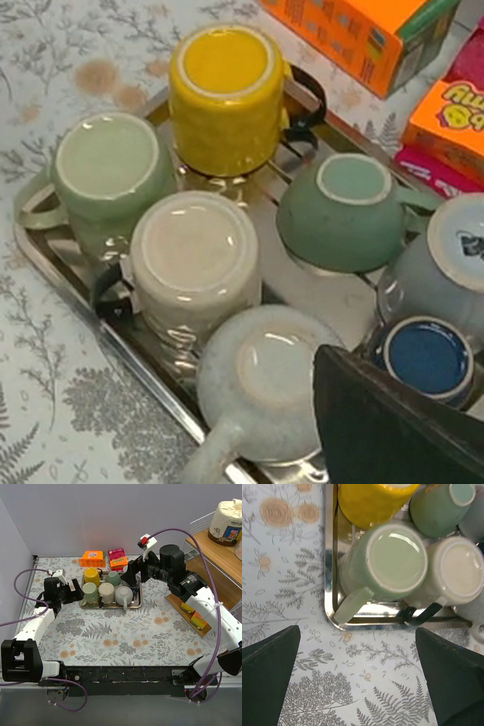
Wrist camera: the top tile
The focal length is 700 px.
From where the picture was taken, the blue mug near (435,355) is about 42.3 cm away.
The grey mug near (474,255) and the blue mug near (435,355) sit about 6.7 cm from each other.
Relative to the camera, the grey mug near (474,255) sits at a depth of 44.3 cm.
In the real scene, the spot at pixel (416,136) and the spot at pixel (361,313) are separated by 14.4 cm, point to point.
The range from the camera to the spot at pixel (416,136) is 55.9 cm.
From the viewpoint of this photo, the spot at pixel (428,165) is 57.3 cm away.
